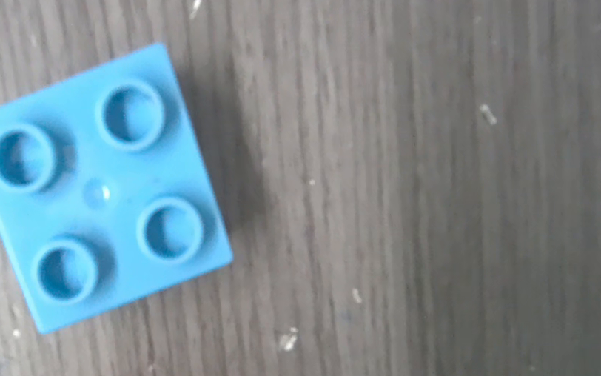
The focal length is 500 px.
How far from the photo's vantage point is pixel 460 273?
10.4 centimetres

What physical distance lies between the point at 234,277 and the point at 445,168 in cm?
4.3

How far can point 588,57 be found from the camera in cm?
10.9

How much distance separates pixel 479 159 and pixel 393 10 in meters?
0.03

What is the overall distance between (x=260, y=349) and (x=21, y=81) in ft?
0.21

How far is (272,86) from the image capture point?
0.09 m

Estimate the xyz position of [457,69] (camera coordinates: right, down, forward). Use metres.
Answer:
(0.026, -0.019, 0.102)

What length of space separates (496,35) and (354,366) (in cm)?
6.2

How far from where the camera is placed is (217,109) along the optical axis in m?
0.09

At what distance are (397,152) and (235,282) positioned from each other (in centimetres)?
3.7

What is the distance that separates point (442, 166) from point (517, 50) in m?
0.02

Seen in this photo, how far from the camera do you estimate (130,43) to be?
0.09 meters

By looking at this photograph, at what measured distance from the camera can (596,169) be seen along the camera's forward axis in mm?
110

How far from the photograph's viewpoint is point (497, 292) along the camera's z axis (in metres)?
0.11

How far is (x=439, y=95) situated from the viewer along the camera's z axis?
0.333 ft

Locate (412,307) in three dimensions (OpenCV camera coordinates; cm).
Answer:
(2.0, 2.2, 10.2)

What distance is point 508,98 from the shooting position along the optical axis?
0.10 meters

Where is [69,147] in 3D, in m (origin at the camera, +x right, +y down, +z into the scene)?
(-0.033, -0.006, 0.067)
